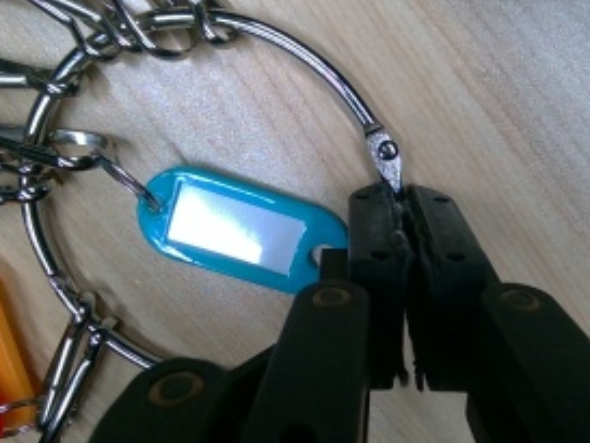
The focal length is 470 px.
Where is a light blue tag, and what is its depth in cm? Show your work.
Position in the image: (230, 225)
Edge pixels: (227, 272), (254, 186)
Size in the image = √((254 - 227)² + (272 - 186)²) = 90 px
Real size ≈ 2.2 cm
Depth = focal length · real size / size in the image = 470 · 2.2 / 90 = 11.5 cm
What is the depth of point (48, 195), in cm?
10.9
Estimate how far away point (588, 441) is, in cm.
4.7
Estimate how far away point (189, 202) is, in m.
0.106
